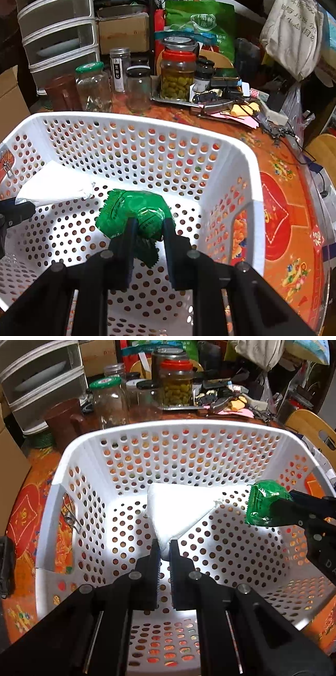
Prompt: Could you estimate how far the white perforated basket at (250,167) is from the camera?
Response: about 134 millimeters

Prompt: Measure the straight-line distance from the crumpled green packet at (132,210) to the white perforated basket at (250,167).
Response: about 108 millimeters

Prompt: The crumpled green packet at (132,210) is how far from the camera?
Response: about 125 millimeters

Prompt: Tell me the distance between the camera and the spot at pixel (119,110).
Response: about 404 millimeters

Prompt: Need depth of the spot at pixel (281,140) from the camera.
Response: about 391 millimeters

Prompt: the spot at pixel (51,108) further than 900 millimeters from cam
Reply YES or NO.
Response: NO

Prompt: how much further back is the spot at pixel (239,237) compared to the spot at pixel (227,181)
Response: about 43 millimeters

